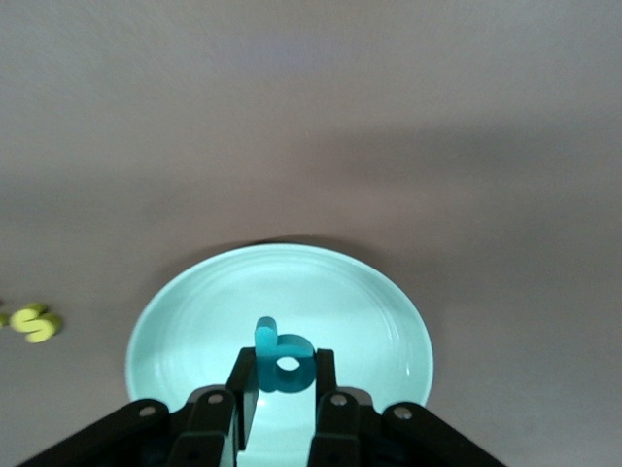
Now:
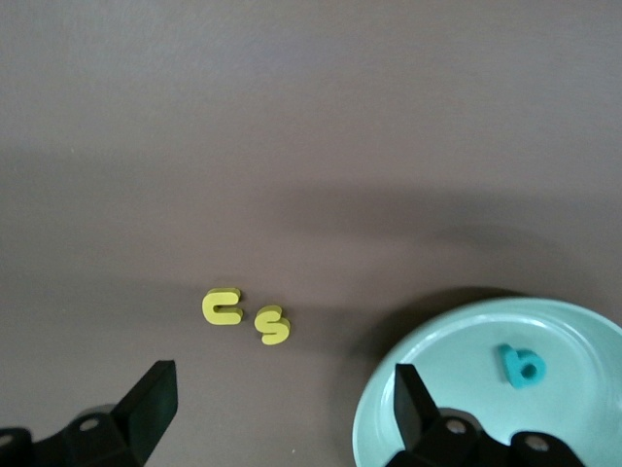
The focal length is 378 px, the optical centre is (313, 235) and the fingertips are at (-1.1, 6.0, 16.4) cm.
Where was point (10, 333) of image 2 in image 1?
out of view
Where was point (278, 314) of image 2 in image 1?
[35, 311]
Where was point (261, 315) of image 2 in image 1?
[17, 315]
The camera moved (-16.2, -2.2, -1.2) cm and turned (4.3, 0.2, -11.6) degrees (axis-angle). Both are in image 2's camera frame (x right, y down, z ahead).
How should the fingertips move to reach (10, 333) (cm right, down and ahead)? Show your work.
Same point in image 1: out of view, so can't triangulate
Estimated depth ≈ 25.7 cm
Right of the camera ≈ -20.9 cm
Down from the camera ≈ 6.8 cm
Offset = (right, down, depth) - fingertips = (-20.9, 6.8, 25.7) - (-1.1, 6.0, 16.4) = (-19.8, 0.8, 9.3) cm
Between the fingers? no
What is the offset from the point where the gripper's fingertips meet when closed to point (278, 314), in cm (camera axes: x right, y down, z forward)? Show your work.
Same point in image 1: (35, 311)
Lens distortion: small
With the camera's turn undone = (35, 311) rotated by (-4.3, -0.2, 11.6) degrees = (17, 282)
Parallax in x = 17 - 278 = -261 px
Pixels from centre = 17 - 313 = -296 px
Depth = (focal length * move right - pixels from centre * move ahead) / parallax = (378 * (-16.2) - (-296) * (-1.2)) / (-261) = (-6123.6 - 355.2) / (-261) = -6478.8 / (-261) = 24.8 cm
Right of the camera = (x - centre x) * depth / focal length = (278 - 313) * 24.8 / 378 = -2.3 cm
Down from the camera = (y - centre y) * depth / focal length = (314 - 235) * 24.8 / 378 = 5.2 cm
Offset = (right, down, depth) - fingertips = (-2.3, 5.2, 24.8) - (-1.1, 6.0, 16.4) = (-1.2, -0.8, 8.4) cm
Between the fingers? no
